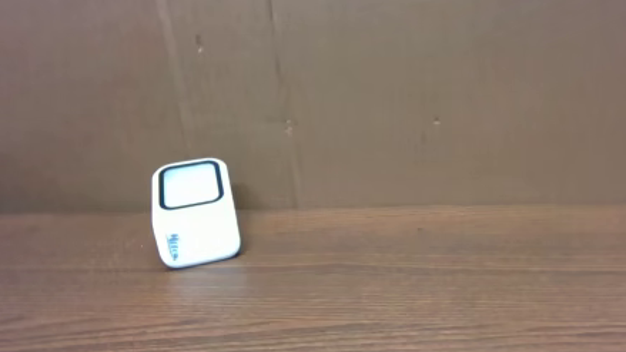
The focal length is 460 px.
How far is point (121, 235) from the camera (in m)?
0.615
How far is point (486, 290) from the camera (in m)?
0.445
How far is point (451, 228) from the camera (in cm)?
56.6
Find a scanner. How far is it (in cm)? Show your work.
Position in the image: (196, 213)
Endpoints: (152, 221), (234, 204)
Span in pixels = sqrt((234 - 152)**2 + (221 - 204)**2) = 84 px
True span ~ 9.0 cm
Distance from the camera = focal length * true span / span in pixels = 460 * 9.0 / 84 = 49.3 cm
